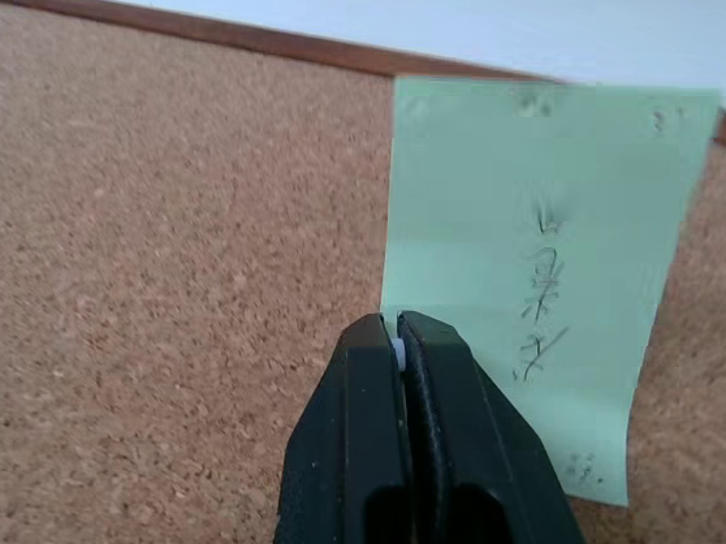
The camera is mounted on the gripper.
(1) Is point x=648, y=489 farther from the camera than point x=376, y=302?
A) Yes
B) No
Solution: B
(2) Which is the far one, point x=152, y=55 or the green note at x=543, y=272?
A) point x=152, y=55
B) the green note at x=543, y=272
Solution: A
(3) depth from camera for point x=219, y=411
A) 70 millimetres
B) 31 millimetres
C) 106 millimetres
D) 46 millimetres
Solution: C
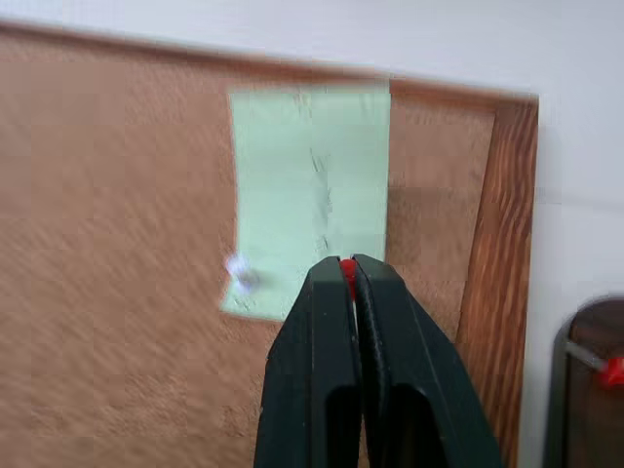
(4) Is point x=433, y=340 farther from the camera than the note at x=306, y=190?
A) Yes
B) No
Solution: B
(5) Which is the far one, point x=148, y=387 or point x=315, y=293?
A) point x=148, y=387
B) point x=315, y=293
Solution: A
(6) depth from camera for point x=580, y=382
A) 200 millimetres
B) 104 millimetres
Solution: B
